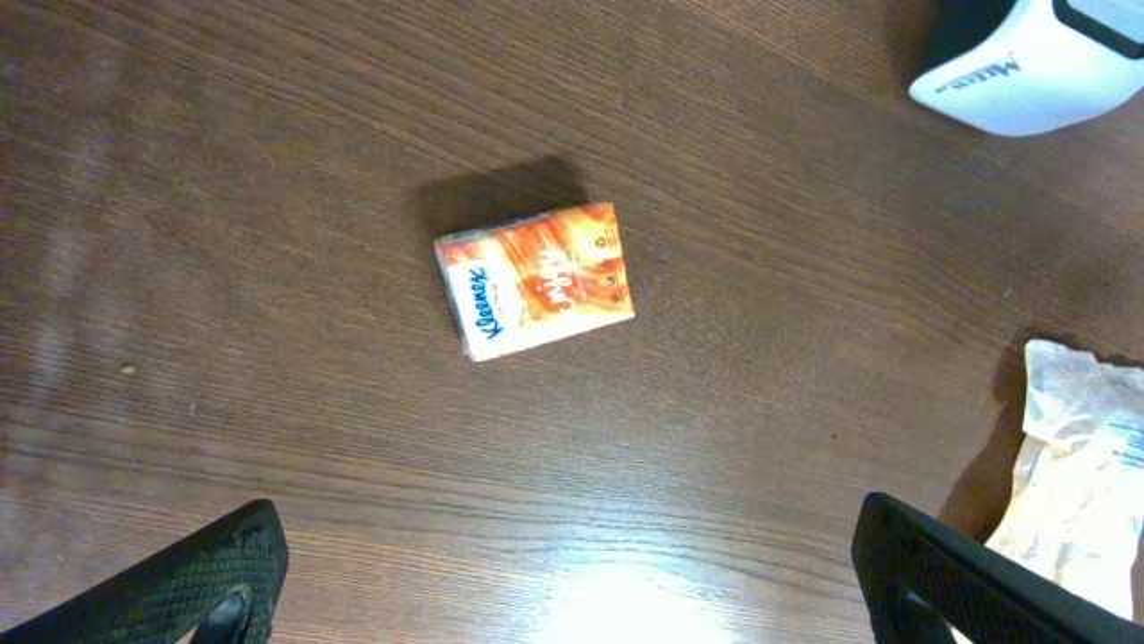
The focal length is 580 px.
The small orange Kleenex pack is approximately 51 mm in width.
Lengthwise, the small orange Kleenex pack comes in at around 74 mm.
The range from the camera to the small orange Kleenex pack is 240 mm.
